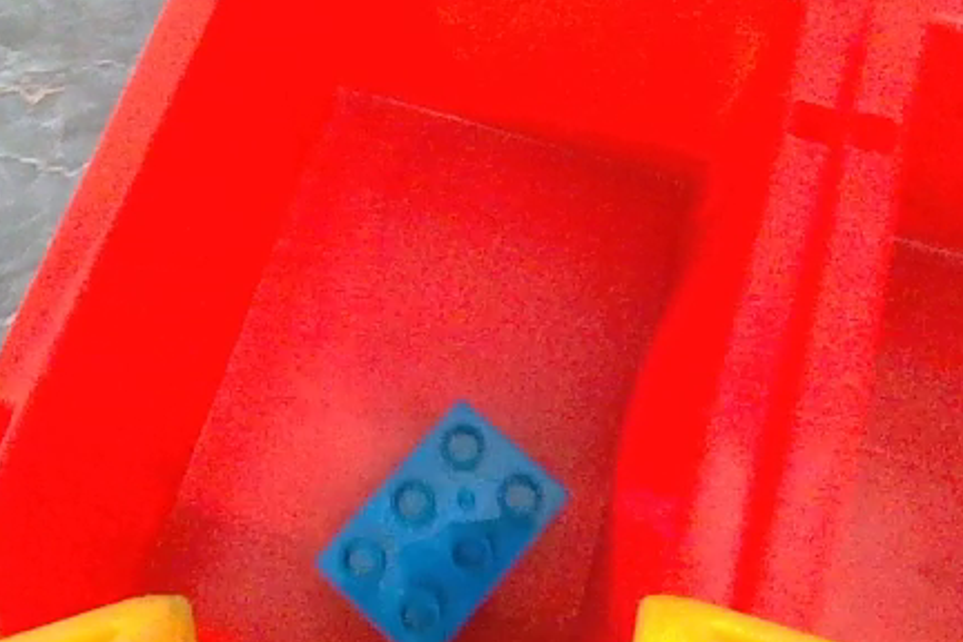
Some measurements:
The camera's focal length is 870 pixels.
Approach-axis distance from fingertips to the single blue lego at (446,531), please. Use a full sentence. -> Ignoring sideways offset, the single blue lego at (446,531) is ahead of the fingertips along the tool axis by 77 mm.
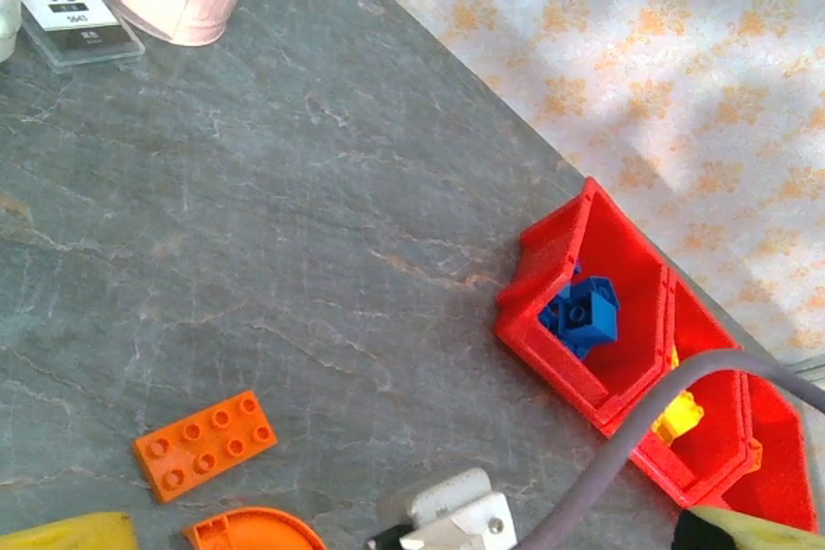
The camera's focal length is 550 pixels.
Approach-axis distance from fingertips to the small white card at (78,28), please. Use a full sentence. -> Ignoring sideways offset, the small white card at (78,28) is ahead of the fingertips along the tool axis by 281 mm.
